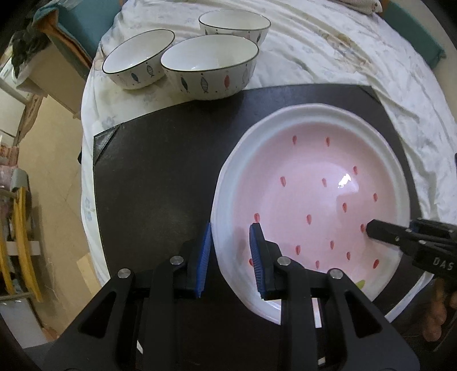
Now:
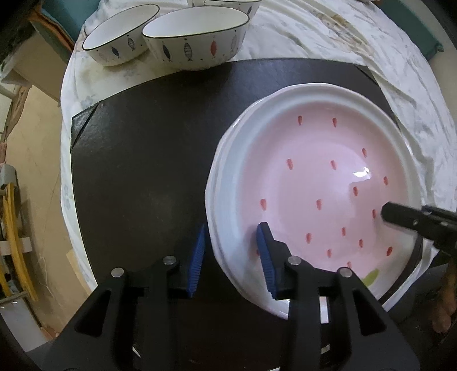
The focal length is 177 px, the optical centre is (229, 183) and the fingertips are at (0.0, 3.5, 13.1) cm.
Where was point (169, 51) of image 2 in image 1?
[186, 83]
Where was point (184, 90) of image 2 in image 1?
[200, 118]
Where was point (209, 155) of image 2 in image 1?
[215, 175]
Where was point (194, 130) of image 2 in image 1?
[205, 153]
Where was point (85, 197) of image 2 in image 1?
[106, 211]
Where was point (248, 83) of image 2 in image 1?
[258, 111]
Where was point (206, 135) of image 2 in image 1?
[215, 158]
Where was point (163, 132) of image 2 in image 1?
[180, 156]
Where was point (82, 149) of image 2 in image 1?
[104, 167]
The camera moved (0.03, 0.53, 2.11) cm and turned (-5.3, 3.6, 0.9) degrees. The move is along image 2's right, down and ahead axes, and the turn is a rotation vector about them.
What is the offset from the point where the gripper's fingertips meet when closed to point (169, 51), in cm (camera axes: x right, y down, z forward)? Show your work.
Match in image 1: (186, 83)
Lens distortion: too large to triangulate
Depth: about 11.8 cm
Right of the camera: about -5.4 cm
Down from the camera: about -11.8 cm
Offset = (right, down, depth) - fingertips = (-5.4, -11.8, 11.8) - (0.0, 3.5, 13.1) = (-5.4, -15.3, -1.3) cm
Between the fingers? no
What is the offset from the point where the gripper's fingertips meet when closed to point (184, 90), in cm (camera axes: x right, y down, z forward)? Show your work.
Match in image 1: (200, 118)
Lens distortion: too large to triangulate
Depth: about 16.3 cm
Right of the camera: about -4.8 cm
Down from the camera: about -9.8 cm
Offset = (right, down, depth) - fingertips = (-4.8, -9.8, 16.3) - (0.0, 3.5, 13.1) = (-4.8, -13.3, 3.2) cm
Between the fingers? no
